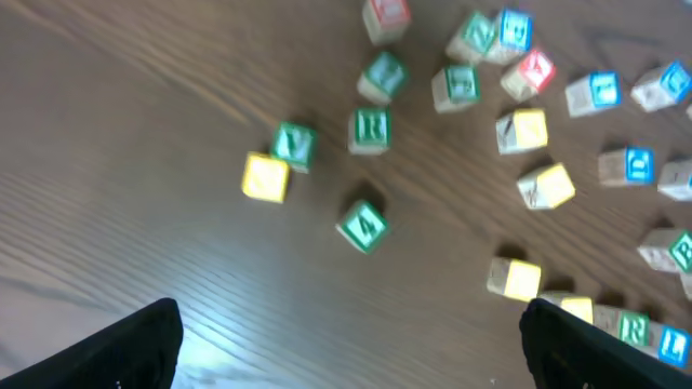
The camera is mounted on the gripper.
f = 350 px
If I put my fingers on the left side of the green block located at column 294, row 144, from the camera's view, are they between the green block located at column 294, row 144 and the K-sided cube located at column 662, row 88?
no
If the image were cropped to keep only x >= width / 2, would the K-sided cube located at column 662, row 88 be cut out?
no
